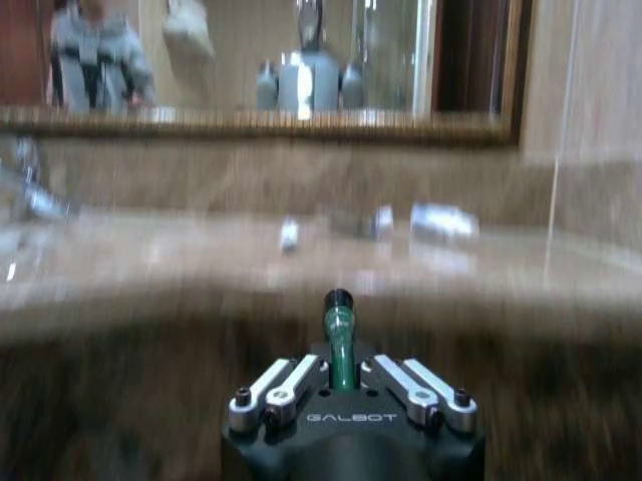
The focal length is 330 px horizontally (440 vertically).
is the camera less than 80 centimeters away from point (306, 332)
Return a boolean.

true

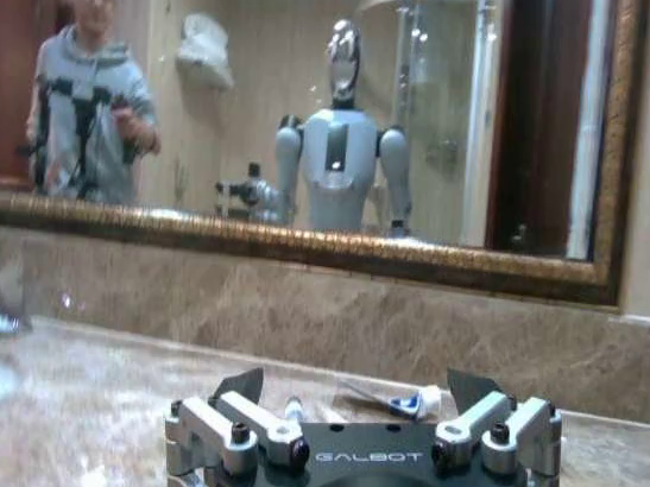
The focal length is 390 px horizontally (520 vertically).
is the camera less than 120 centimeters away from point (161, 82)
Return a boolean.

false

